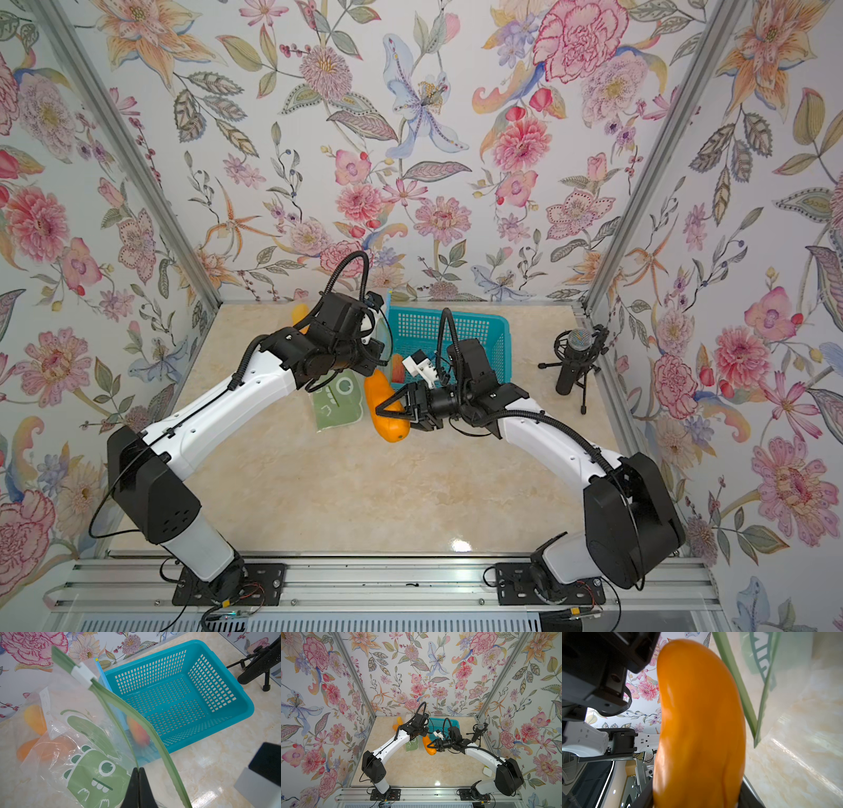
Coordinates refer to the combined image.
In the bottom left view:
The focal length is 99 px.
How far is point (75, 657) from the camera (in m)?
0.348
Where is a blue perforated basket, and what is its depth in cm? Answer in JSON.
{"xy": [197, 693], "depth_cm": 35.8}
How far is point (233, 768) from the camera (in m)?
0.294
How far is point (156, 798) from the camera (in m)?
0.280
